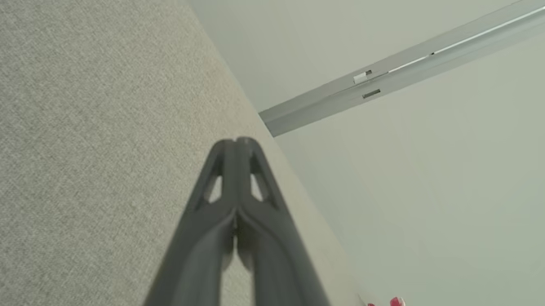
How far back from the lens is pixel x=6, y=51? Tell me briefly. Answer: In camera coordinates, pixel x=6, y=51 has a depth of 18.7 centimetres.
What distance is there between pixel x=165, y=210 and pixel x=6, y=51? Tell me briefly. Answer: The direct distance between pixel x=165, y=210 and pixel x=6, y=51 works out to 13.5 centimetres.
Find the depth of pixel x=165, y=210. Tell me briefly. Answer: Relative to the camera, pixel x=165, y=210 sits at a depth of 26.1 centimetres.
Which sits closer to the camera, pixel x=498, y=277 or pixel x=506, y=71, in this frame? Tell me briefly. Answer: Out of pixel x=498, y=277 and pixel x=506, y=71, closest to the camera is pixel x=506, y=71.
